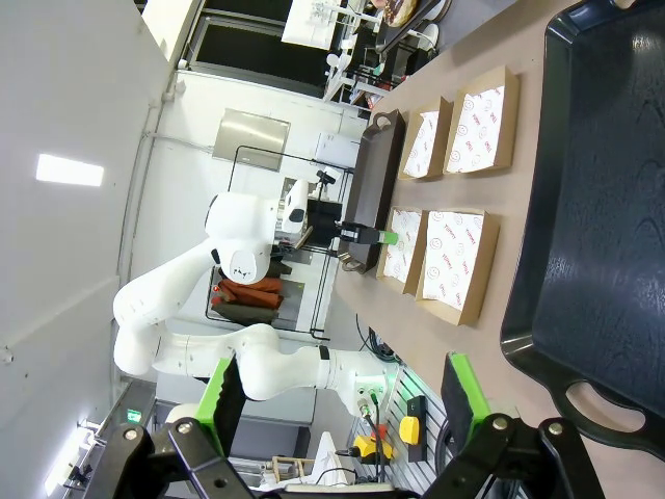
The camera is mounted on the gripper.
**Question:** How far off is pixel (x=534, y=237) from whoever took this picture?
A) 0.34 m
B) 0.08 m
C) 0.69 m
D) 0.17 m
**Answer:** A)

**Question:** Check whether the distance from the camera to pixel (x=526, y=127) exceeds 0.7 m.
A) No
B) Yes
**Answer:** A)

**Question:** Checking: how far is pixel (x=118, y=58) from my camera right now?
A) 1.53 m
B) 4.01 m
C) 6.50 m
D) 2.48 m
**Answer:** D)

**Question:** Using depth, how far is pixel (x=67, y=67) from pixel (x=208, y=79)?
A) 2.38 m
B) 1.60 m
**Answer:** A)

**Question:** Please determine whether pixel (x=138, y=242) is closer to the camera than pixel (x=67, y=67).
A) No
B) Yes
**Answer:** A)

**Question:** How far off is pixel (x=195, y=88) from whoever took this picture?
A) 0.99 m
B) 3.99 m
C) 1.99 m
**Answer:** B)

